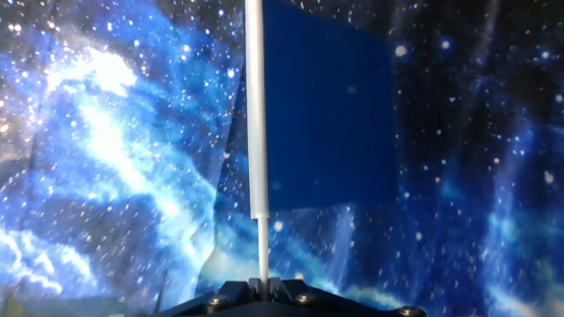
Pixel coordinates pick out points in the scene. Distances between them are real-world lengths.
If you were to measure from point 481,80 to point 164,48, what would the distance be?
0.968 feet

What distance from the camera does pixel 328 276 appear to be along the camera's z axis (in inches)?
17.03

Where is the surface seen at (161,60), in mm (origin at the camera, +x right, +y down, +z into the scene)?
(-119, -97, 451)

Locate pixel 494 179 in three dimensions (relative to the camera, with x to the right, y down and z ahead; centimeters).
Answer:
(18.6, 1.8, 40.8)

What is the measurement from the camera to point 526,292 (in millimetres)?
405

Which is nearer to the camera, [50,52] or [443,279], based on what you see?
[443,279]

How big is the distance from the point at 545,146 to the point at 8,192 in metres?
0.524

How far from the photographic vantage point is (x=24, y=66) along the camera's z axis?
47.4cm

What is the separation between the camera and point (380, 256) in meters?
0.425

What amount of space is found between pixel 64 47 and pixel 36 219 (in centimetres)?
18.3

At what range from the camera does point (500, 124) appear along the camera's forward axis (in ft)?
1.328

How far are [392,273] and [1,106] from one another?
43.3cm

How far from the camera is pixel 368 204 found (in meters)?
0.425

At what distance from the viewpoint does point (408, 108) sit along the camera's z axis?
0.417 m

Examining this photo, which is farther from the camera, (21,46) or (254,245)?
(21,46)

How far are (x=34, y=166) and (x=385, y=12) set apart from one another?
384 mm

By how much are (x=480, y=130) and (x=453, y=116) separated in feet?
0.083

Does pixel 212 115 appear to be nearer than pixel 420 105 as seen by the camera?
No

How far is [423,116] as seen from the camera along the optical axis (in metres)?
0.415

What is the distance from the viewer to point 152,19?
450 millimetres

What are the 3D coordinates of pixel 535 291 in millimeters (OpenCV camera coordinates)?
(219, 115, 404)
